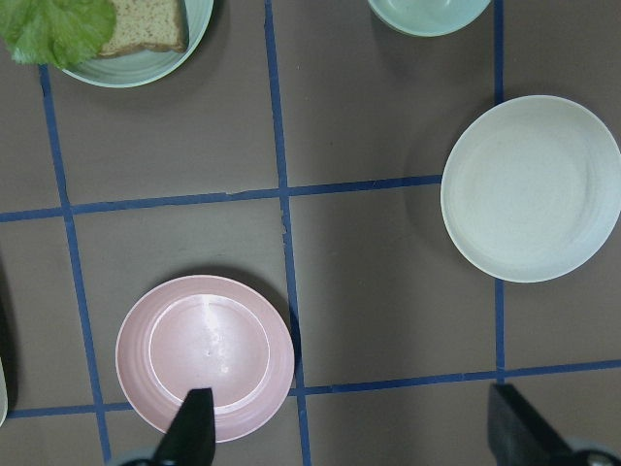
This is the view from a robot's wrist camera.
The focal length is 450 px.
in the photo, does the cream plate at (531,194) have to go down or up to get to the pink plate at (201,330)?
down
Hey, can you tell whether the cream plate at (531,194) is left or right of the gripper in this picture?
right
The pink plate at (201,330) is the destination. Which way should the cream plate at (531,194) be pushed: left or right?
left
